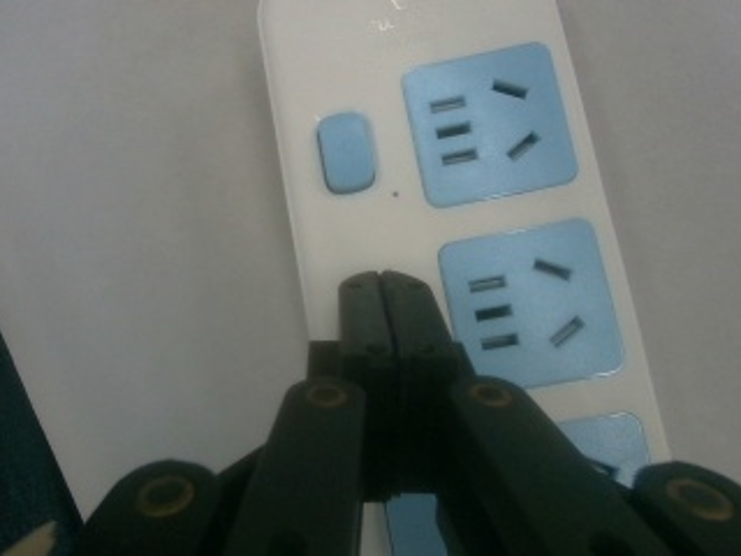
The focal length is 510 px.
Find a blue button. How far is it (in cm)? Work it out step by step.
Pixel: (343, 128)
Edge pixels: (340, 113), (353, 191)
Apparent size = √((353 - 340)² + (191 - 113)²) = 79 px
Physical size ≈ 1.8 cm
Distance = focal length · physical size / apparent size = 510 · 1.8 / 79 = 11.6 cm
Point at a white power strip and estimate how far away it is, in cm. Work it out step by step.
Pixel: (445, 191)
Edge pixels: (297, 257), (605, 206)
Apparent size = √((605 - 297)² + (257 - 206)²) = 312 px
Physical size ≈ 6.8 cm
Distance = focal length · physical size / apparent size = 510 · 6.8 / 312 = 11.1 cm
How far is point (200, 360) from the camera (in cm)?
14.3
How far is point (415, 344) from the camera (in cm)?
7.6
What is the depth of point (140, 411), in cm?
14.3
